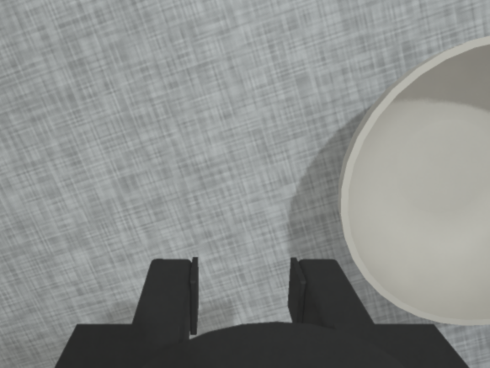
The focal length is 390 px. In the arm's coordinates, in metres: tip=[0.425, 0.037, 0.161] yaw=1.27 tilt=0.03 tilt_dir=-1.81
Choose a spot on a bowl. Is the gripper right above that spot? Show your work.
Bowl: at (425, 189)
Where the gripper would land: (236, 195)
Error right in the image ≈ 0.099 m
Error up in the image ≈ 0.006 m
Image right, in the arm's axes = (cos(yaw), sin(yaw)) = (cos(1.27), sin(1.27)) = (0.296, 0.955)
Image up, in the arm's axes = (-sin(yaw), cos(yaw)) = (-0.955, 0.296)
Move = error right · image right + error up · image up = 0.099 · (0.296, 0.955) + 0.006 · (-0.955, 0.296) = (0.024, 0.096) m
New position = tip + move = (0.425, 0.037) + (0.024, 0.096) = (0.449, 0.133) m
Distance to move = √(0.024² + 0.096²) = 0.099 m
Lined up (within 0.02 m)? 0.099 ≥ 0.02, so no
